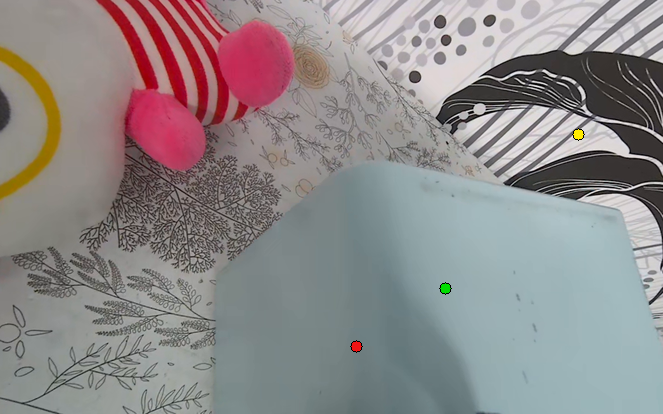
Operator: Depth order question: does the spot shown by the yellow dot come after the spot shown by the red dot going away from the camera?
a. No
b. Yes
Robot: b. Yes
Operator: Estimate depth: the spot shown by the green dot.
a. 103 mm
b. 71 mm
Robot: a. 103 mm
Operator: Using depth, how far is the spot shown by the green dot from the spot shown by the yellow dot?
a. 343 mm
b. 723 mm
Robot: a. 343 mm
